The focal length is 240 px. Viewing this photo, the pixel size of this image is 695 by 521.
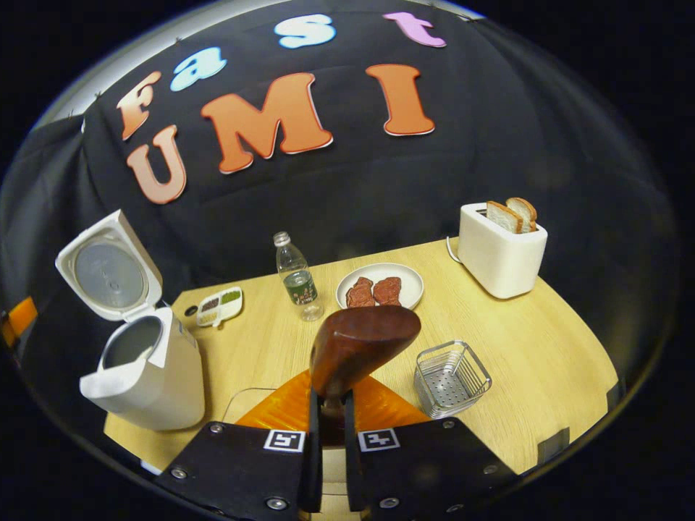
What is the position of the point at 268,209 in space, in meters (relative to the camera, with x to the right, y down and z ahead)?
(-0.257, -0.192, 0.714)

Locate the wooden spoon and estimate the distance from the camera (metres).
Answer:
[359, 344], 0.068 metres

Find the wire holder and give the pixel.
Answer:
(452, 378)

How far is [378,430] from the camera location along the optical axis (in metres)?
0.065

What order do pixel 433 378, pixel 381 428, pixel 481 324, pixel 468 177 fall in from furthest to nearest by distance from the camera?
1. pixel 468 177
2. pixel 481 324
3. pixel 433 378
4. pixel 381 428

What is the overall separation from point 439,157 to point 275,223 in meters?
0.609

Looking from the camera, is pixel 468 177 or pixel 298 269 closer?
pixel 298 269

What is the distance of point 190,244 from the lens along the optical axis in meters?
0.780

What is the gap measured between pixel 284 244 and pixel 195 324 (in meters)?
0.441

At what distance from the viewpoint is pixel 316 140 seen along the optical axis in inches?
23.76

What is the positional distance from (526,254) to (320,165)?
60.8 cm

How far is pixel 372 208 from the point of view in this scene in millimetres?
740

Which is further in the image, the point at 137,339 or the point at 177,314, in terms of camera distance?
the point at 177,314

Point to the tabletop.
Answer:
[537, 348]

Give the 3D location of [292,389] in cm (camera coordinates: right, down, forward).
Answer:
(-2.8, 7.8, 10.3)

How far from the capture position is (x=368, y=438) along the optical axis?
61 millimetres

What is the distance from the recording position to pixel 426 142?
628 mm

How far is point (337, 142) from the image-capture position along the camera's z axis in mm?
617

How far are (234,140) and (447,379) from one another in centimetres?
85.9

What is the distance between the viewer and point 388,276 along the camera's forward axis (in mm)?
588
